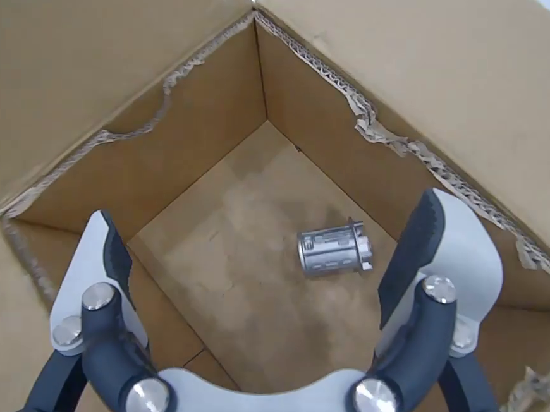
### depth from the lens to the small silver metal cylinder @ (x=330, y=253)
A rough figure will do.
approximately 29 centimeters

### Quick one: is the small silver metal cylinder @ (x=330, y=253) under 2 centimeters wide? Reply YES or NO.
NO

